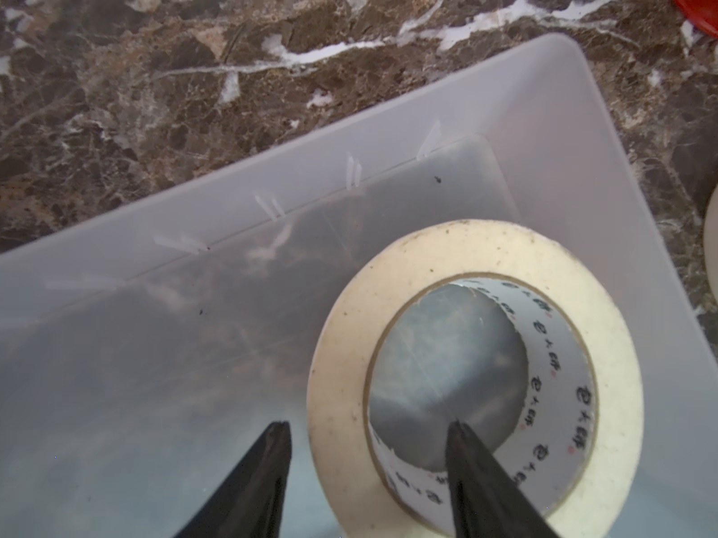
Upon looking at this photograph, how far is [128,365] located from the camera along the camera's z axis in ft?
0.414

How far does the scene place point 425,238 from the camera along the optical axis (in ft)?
0.330

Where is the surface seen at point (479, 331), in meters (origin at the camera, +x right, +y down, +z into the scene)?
(0.054, 0.026, 0.132)

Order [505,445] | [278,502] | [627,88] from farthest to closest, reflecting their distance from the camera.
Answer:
[627,88], [505,445], [278,502]

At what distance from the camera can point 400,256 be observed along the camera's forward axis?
9.9 centimetres

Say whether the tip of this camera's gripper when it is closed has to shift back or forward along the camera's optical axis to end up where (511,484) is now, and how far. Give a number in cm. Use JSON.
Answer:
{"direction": "back", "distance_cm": 2.8}

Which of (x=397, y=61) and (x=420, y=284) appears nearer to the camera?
(x=420, y=284)

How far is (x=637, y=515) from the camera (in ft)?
0.414

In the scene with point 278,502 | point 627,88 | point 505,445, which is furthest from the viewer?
point 627,88

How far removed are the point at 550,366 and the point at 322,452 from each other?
93mm

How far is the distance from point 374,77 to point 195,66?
82mm

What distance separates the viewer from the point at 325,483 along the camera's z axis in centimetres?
8.7

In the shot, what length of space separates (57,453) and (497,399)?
180 mm

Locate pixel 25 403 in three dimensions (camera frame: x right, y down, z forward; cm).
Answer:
(-13.1, 5.0, 12.4)

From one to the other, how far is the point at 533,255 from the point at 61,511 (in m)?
0.200

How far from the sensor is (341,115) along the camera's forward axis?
142mm

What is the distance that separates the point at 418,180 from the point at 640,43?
5.52 inches

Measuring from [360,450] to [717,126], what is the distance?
0.231 metres

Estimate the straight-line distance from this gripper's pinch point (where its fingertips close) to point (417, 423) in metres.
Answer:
0.041

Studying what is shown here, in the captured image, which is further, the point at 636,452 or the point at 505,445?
the point at 505,445

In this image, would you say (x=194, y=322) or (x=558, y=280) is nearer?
(x=558, y=280)

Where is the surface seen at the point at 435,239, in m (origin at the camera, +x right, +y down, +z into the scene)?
(0.026, -0.009, 0.101)

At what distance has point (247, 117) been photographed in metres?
0.140

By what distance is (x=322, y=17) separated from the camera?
0.475 feet

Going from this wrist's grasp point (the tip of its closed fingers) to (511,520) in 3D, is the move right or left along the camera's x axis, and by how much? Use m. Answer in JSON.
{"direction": "right", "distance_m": 0.027}

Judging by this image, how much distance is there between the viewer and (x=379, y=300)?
9.7 centimetres

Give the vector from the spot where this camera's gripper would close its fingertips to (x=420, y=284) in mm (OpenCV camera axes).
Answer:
(17, -45, 4)
